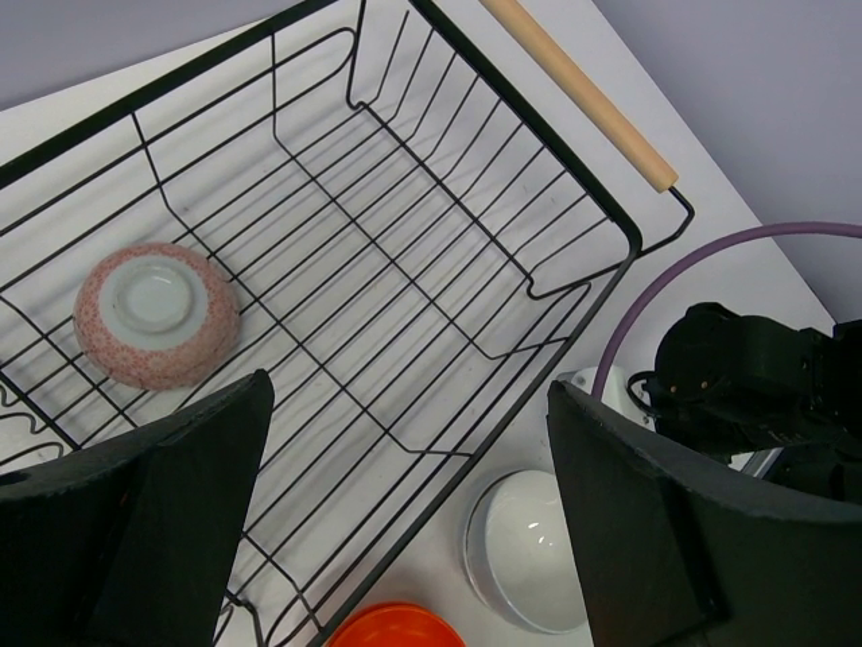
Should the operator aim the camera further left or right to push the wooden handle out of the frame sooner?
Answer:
left
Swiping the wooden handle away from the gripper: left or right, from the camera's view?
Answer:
right
